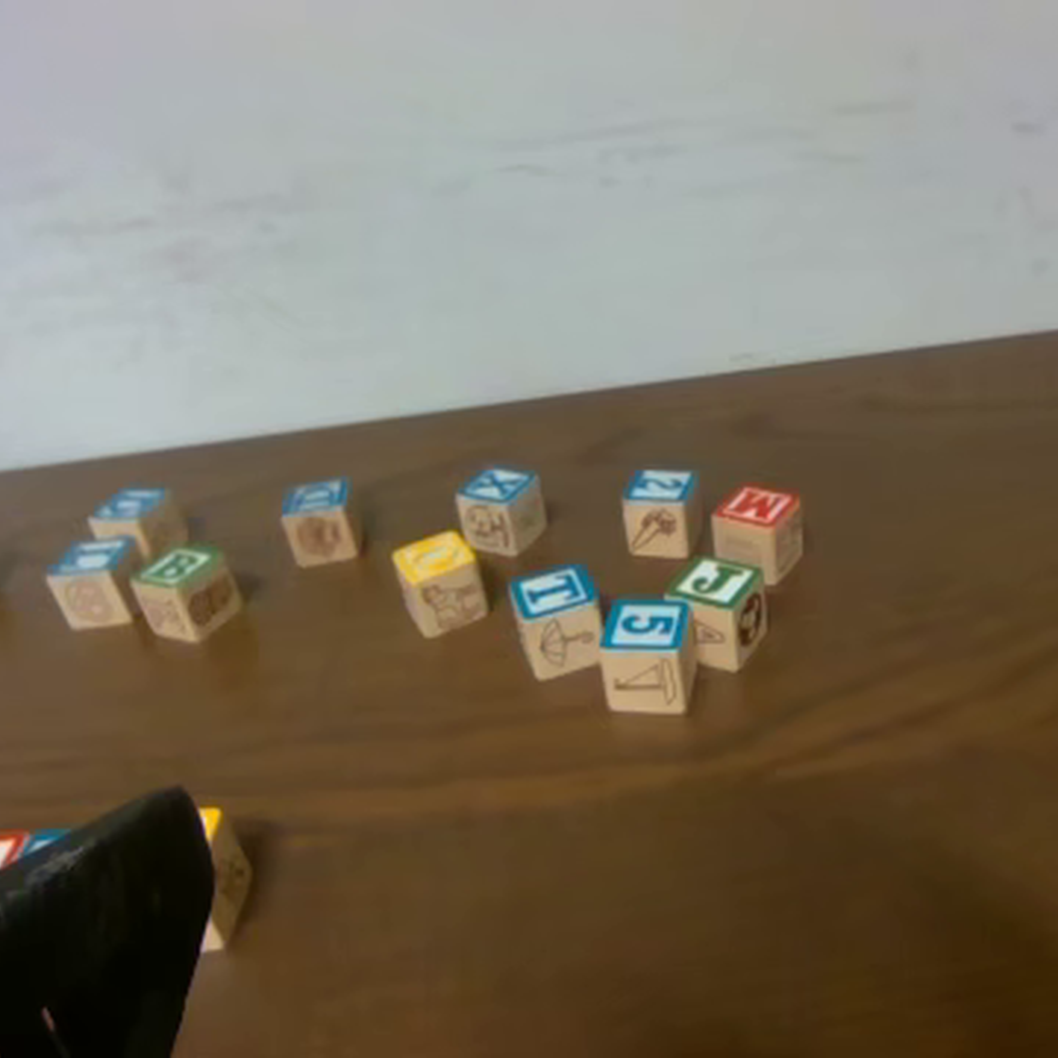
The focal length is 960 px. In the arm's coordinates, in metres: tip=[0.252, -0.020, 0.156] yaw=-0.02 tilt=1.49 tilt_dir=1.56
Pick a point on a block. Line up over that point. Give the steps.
Block: at (553, 598)
Where the gripper would land: below the image
Gap right in the image ≈ -0.063 m
Gap up in the image ≈ 0.244 m
Image right, in the arm's axes = (cos(yaw), sin(yaw)) = (cos(-0.02), sin(-0.02)) = (1.000, -0.020)
Image up, in the arm's axes = (-sin(yaw), cos(yaw)) = (0.020, 1.000)
Move = gap right · image right + gap up · image up = -0.063 · (1.000, -0.020) + 0.244 · (0.020, 1.000) = (-0.058, 0.245) m
Target = tip + move = (0.252, -0.020) + (-0.058, 0.245) = (0.194, 0.225) m
Distance to move = √((-0.058)² + 0.245²) = 0.252 m
Lined up already (within 0.02 m)? 0.252 ≥ 0.02, so no
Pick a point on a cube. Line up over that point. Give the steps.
Cube: at (501, 498)
Where the gripper would land: below the image
Gap right in the image ≈ -0.097 m
Gap up in the image ≈ 0.328 m
Image right, in the arm's axes = (cos(yaw), sin(yaw)) = (cos(-0.02), sin(-0.02)) = (1.000, -0.020)
Image up, in the arm's axes = (-sin(yaw), cos(yaw)) = (0.020, 1.000)
Move = gap right · image right + gap up · image up = -0.097 · (1.000, -0.020) + 0.328 · (0.020, 1.000) = (-0.090, 0.330) m
Target = tip + move = (0.252, -0.020) + (-0.090, 0.330) = (0.162, 0.310) m
Distance to move = √((-0.090)² + 0.330²) = 0.342 m
Lined up already (within 0.02 m)? 0.342 ≥ 0.02, so no
